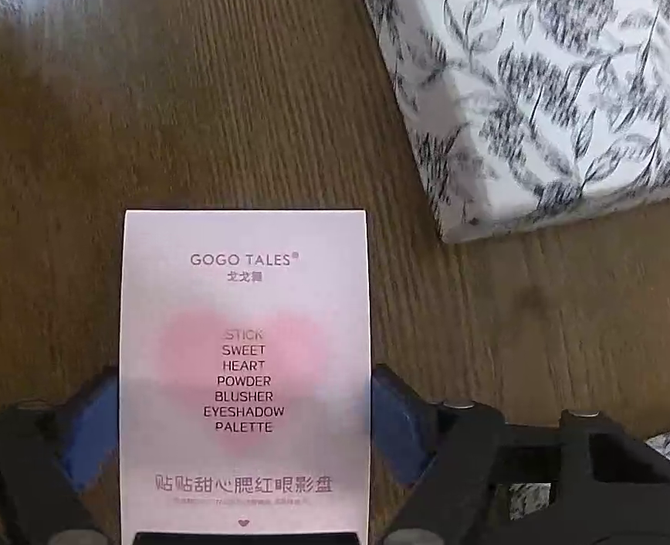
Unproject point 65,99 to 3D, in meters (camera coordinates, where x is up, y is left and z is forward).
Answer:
(0.062, 0.096, 0.184)

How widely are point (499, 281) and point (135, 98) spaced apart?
0.144 metres

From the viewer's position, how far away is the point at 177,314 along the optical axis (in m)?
0.126

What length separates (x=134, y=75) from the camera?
0.189m

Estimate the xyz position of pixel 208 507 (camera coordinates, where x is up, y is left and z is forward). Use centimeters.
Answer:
(-5.4, 2.7, 12.1)

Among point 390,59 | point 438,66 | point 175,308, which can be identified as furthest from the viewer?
point 390,59

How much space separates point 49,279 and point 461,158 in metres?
0.138

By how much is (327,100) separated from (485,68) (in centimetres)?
6.0

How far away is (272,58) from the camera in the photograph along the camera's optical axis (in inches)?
7.79

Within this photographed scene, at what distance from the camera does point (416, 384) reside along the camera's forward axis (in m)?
0.191

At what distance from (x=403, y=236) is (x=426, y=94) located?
0.048 m

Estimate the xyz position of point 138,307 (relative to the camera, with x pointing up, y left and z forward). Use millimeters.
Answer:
(-8, 44, 125)

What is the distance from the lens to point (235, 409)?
125mm

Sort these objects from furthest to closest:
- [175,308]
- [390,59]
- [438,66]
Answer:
[390,59] > [438,66] > [175,308]

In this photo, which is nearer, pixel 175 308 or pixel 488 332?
pixel 175 308

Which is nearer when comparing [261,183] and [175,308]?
[175,308]

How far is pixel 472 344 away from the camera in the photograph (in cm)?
19.6

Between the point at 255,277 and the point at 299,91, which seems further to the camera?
the point at 299,91

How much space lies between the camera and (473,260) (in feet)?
0.655

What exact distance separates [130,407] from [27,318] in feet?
0.256

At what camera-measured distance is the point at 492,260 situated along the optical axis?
20.1cm

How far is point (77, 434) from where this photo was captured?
0.302 ft
